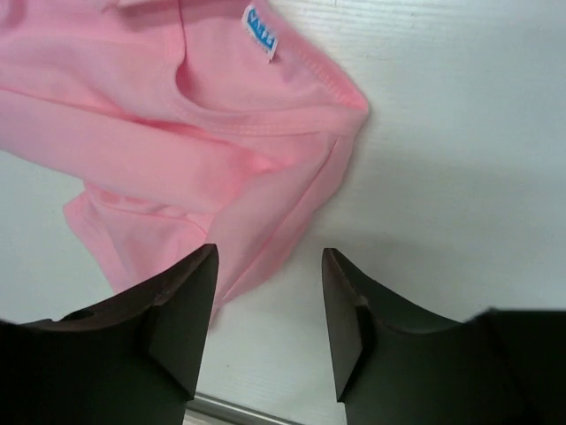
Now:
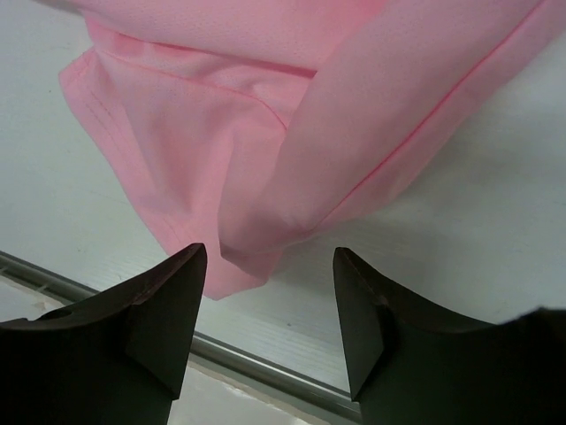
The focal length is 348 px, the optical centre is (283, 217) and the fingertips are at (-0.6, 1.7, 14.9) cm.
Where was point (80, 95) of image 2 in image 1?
[77, 218]
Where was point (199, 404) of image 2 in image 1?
out of view
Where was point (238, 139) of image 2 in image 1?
[180, 243]
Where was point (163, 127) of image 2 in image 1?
[134, 237]
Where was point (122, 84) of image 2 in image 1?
[106, 217]
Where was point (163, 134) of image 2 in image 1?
[134, 242]
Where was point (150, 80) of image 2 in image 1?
[124, 215]
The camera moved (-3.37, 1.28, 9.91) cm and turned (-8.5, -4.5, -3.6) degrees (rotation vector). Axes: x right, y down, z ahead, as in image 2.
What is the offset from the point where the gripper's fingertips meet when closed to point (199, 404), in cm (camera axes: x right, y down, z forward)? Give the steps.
Match in image 1: out of view, so can't triangulate
Depth ~ 28.6 cm
Right of the camera ~ -7.0 cm
Down from the camera ~ 15.5 cm
From the fingertips = (right, down, depth) - fingertips = (-7.0, 15.5, 28.6) - (-0.6, 1.7, 14.9) = (-6.4, 13.8, 13.7) cm
Between the fingers? no
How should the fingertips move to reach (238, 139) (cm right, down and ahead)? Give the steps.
Match in image 1: (180, 243)
Lens distortion: small
With the camera's turn undone = (180, 243) rotated by (8.5, 4.5, 3.6) degrees = (209, 186)
Parallax in y = 186 - 139 = 47 px
Pixels from centre = 186 - 217 = -31 px
Depth = (focal length * move down - pixels from centre * move ahead) / parallax = (348 * 1.28 - (-31) * 9.91) / 47 = (445.44 - (-307.21)) / 47 = 752.65 / 47 = 16.0 cm
Right of the camera = (x - centre x) * depth / focal length = (238 - 283) * 16.0 / 348 = -2.1 cm
Down from the camera = (y - centre y) * depth / focal length = (139 - 217) * 16.0 / 348 = -3.6 cm
From the fingertips = (right, down, depth) - fingertips = (-2.1, -3.6, 16.0) - (-0.6, 1.7, 14.9) = (-1.5, -5.3, 1.1) cm
Between the fingers? no
